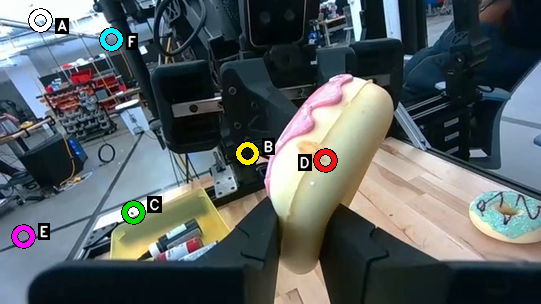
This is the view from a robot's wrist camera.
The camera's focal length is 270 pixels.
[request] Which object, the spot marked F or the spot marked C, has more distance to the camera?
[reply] The spot marked F.
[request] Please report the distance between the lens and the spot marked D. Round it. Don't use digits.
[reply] Eight centimetres.
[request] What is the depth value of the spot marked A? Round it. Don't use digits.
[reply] Four hundred fourteen centimetres.
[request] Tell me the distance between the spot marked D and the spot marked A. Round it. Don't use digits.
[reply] Five hundred seventy-eight centimetres.
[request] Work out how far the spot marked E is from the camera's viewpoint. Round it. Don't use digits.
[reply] Two hundred seventy-two centimetres.
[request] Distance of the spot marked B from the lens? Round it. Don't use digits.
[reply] Sixty-one centimetres.
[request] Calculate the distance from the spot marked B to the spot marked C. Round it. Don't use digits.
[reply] Thirty-four centimetres.
